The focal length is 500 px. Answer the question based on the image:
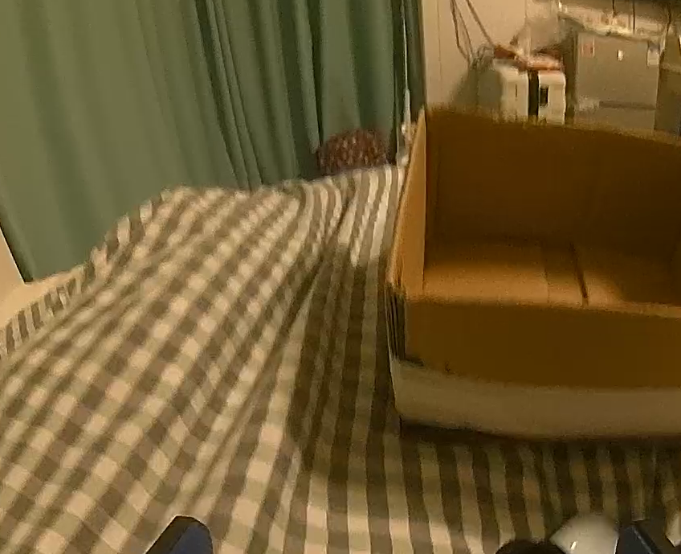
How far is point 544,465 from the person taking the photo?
217 mm

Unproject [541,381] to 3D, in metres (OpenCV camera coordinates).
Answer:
(0.086, 0.044, 0.197)

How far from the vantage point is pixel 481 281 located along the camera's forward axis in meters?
0.338

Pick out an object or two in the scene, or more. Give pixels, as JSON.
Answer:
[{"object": "checked bedspread", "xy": [239, 395]}]

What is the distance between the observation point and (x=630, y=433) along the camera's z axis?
8.12 inches

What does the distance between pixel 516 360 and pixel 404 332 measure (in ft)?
0.158

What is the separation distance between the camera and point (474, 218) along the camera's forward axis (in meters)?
0.367

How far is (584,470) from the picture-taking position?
0.210 meters

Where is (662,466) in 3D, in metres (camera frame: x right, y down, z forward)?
(0.166, 0.094, 0.203)

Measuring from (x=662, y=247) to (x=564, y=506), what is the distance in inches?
9.23

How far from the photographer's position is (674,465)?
201 millimetres

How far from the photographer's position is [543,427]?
21.6 centimetres

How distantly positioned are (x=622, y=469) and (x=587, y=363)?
76 mm

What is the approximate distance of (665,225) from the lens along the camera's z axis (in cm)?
31.2
